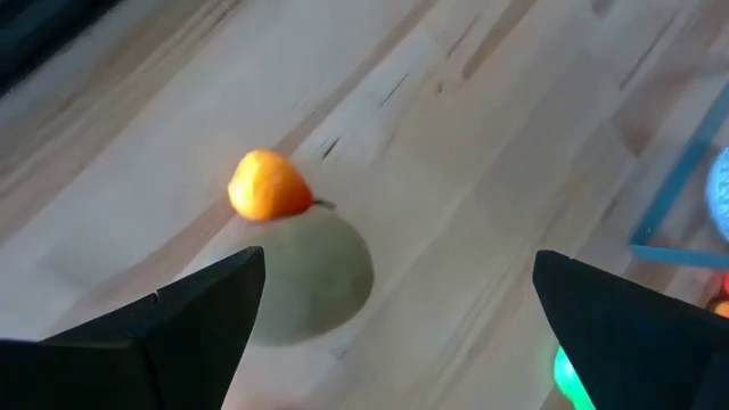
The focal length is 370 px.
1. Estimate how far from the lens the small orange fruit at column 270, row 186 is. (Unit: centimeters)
about 15.3 cm
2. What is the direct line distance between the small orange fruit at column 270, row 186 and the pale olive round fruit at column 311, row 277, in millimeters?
about 42 mm
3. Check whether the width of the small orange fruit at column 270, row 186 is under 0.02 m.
no
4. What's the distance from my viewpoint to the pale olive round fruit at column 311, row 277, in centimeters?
about 14.0 cm
